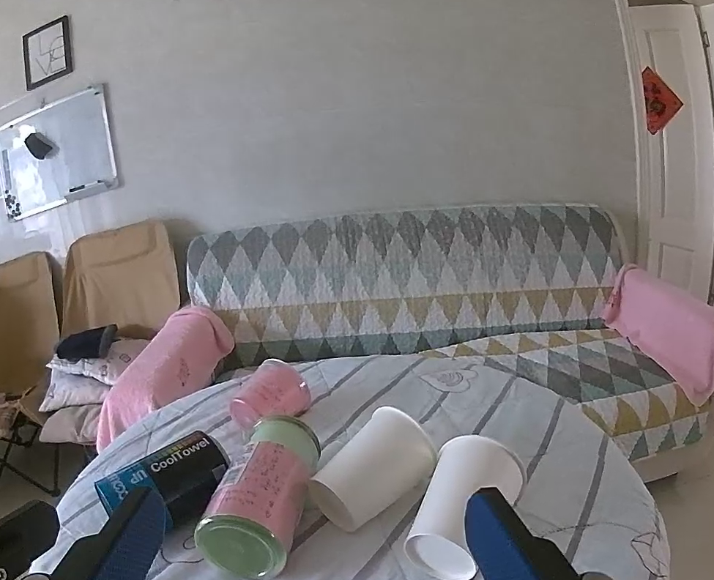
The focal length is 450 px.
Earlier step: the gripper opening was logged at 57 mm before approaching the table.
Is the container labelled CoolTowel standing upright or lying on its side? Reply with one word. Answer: Lying
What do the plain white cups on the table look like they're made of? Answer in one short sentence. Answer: They look like they're made of paper.
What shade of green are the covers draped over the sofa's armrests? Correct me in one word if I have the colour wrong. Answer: Pink
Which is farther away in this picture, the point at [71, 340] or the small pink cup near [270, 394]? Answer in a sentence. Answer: Between the point at [71, 340] and the small pink cup near [270, 394], the greater distance from the camera belongs to the point at [71, 340].
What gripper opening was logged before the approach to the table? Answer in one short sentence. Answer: The gripper opening was logged at 57 mm.
